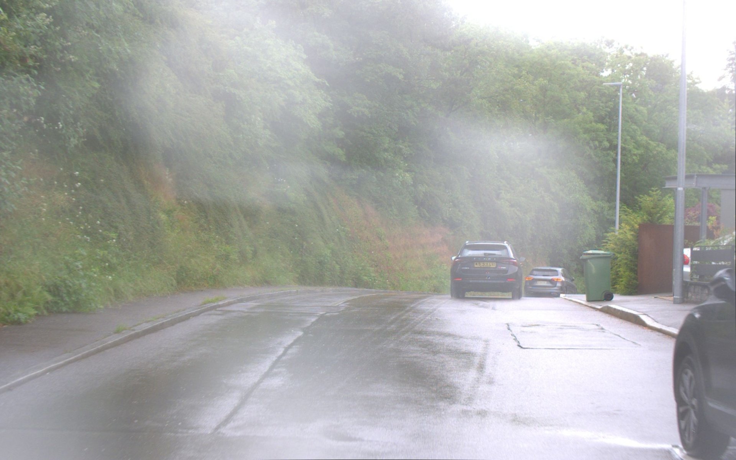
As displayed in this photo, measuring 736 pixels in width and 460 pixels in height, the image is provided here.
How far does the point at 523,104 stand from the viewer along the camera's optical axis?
73.3m

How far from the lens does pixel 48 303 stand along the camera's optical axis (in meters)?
17.7

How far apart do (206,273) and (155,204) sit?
7.55 feet

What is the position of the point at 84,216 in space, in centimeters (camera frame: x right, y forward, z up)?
(-495, 2315, 16)

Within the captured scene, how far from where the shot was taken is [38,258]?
1799 cm

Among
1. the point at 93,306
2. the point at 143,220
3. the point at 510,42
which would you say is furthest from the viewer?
the point at 510,42

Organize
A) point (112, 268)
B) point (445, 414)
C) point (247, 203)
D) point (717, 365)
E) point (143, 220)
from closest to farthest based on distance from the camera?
point (717, 365) → point (445, 414) → point (112, 268) → point (143, 220) → point (247, 203)

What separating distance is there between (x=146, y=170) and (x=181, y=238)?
5.46ft

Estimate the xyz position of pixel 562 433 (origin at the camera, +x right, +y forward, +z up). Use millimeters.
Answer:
(1378, 9199, -1450)

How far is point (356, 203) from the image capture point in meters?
56.9

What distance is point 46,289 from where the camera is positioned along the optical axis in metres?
17.9

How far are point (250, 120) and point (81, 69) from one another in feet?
62.9

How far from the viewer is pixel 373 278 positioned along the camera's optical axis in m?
53.1

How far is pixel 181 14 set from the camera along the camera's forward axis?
35101 mm

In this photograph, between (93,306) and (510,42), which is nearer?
(93,306)

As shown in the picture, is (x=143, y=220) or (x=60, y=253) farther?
(x=143, y=220)

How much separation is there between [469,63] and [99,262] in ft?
177

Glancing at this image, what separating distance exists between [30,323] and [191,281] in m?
11.7

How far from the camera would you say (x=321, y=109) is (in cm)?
4823

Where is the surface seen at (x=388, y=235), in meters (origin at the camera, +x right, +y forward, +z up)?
(1.06, 60.48, -0.47)

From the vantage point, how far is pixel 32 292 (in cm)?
1741

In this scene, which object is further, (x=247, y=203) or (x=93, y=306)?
(x=247, y=203)

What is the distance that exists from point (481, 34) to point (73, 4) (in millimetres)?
54004
